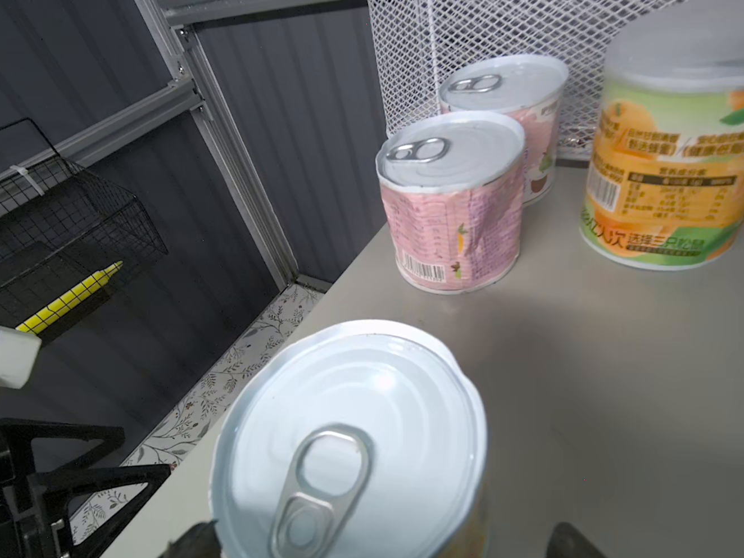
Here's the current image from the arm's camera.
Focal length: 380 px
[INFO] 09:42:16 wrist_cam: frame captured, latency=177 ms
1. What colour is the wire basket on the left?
Black
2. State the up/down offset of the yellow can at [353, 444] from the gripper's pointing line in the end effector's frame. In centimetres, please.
In the gripper's frame, the yellow can at [353, 444]'s up/down displacement from the approach line is 1.7 centimeters up.
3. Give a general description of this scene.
Several cans stand on a plain grey surface, with a white mesh panel behind some of them. To the left are dark ridged panels with metal framing and a black wire basket holding something yellow. A patch of floor with a leafy pattern shows below.
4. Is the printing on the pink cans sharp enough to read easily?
No, it is small and blurry
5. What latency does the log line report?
177 ms
